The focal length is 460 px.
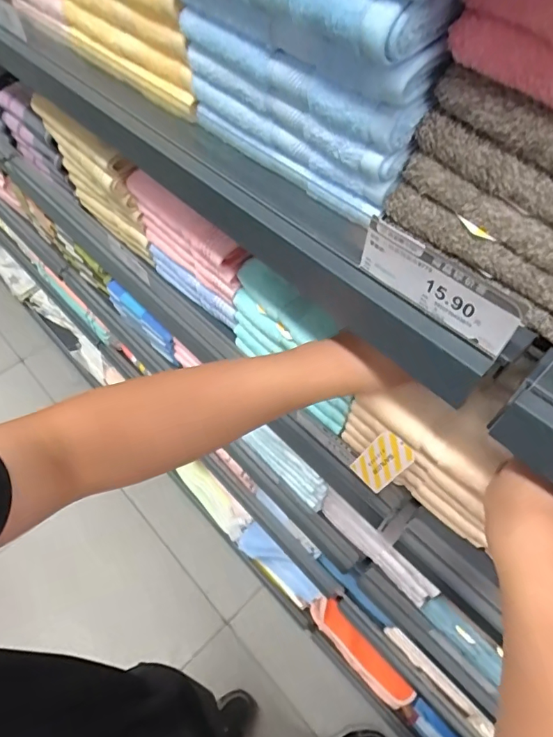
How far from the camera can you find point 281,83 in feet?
0.946

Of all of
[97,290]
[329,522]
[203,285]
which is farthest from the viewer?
[97,290]

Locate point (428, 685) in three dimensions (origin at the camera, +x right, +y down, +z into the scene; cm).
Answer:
(29.3, 61.1, 88.7)

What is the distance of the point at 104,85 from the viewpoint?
0.437 metres

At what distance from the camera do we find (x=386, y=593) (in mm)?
706

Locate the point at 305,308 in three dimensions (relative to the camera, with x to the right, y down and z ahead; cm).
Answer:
(3.0, -6.2, 47.8)

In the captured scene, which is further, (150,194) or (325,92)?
(150,194)

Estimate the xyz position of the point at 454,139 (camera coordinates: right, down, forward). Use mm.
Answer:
(95, -122, 245)

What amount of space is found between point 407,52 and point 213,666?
154.4 centimetres

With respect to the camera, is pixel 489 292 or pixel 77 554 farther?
pixel 77 554

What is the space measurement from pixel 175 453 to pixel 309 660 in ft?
4.180

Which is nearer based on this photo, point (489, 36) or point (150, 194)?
point (489, 36)

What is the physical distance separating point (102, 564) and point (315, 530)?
3.324 feet

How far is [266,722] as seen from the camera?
128.0 cm

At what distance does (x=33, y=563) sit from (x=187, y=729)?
125.9 centimetres

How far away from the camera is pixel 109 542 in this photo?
1.542 meters

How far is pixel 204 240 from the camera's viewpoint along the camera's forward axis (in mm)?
510

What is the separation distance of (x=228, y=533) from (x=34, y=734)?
3.361ft

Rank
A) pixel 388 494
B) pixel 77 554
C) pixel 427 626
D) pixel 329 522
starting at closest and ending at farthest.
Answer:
pixel 388 494
pixel 427 626
pixel 329 522
pixel 77 554

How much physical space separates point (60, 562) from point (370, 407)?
56.45 inches

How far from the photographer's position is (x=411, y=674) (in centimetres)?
91.8

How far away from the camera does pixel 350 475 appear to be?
51.9 centimetres

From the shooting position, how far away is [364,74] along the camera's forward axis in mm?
237
